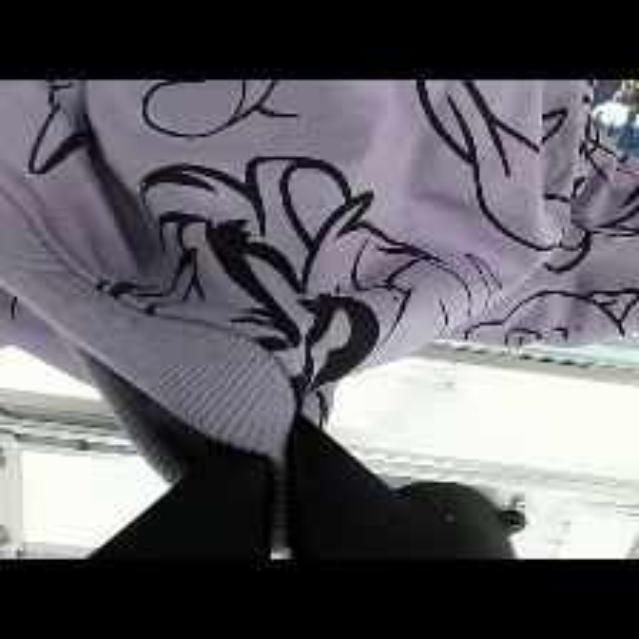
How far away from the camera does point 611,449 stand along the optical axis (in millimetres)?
427

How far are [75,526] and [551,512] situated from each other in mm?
334

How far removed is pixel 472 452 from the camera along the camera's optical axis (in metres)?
0.430

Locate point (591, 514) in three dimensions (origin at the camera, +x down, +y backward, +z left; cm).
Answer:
(11.1, -45.3, -21.8)

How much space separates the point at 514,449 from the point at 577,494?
6.1 cm

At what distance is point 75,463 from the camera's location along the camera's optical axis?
439mm

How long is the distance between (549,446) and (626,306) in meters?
0.126

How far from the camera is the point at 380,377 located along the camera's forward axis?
1.321ft

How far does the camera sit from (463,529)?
40.3 centimetres

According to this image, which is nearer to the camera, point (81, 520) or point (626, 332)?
point (626, 332)

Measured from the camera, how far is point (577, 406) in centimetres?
41.2

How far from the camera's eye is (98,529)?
0.468 m

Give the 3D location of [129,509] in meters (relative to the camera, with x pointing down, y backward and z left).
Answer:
(0.108, -0.458, 0.103)

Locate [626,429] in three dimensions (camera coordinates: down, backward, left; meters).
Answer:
(0.048, -0.420, -0.223)

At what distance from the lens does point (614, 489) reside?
44.3cm

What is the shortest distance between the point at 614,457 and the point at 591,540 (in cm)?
7.2

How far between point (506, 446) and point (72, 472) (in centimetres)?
28.9

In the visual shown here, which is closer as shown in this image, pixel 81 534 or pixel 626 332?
pixel 626 332

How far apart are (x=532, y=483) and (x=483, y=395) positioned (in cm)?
8.0

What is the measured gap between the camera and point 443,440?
1.399 ft
